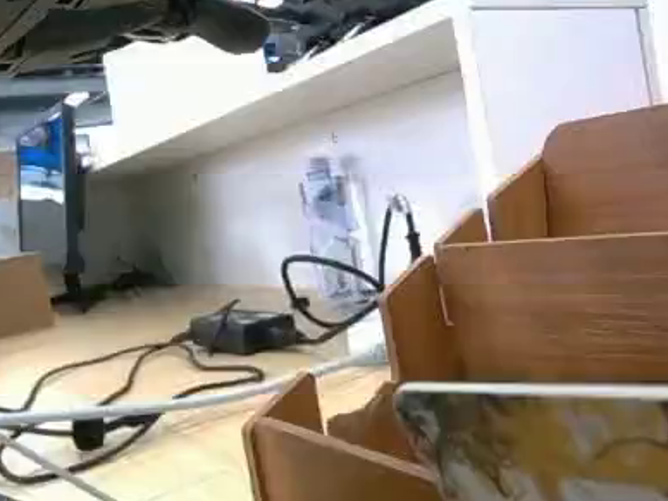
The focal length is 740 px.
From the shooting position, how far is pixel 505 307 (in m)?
0.194

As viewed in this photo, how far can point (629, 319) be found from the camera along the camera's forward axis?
0.554ft

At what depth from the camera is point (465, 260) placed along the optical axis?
7.85 inches

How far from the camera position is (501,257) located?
0.190 metres

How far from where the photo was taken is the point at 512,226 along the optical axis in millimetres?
225

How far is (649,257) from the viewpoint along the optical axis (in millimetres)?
162

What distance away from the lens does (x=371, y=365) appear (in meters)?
0.532

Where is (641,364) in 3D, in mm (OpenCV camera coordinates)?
(72, 26, 169)

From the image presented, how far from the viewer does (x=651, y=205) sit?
0.211m

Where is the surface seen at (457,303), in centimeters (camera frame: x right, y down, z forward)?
(3.4, 1.5, 20.5)

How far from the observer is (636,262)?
16.4cm
